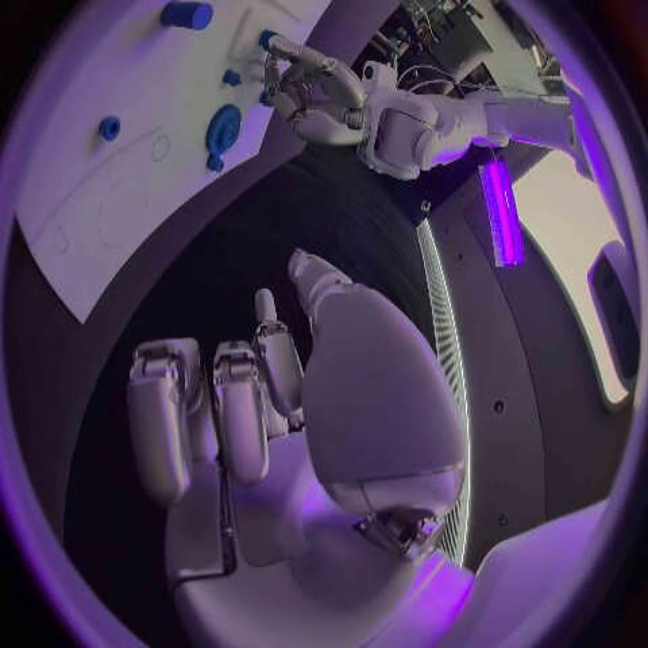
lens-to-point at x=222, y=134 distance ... 6.7 inches
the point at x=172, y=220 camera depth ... 8.2 inches
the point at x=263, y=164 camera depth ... 15.9 inches
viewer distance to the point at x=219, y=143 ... 7.1 inches
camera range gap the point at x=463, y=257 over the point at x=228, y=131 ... 59.1 inches
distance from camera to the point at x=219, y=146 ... 7.2 inches
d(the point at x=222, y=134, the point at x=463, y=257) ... 94.3 inches
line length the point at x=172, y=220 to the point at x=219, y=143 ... 4.6 inches
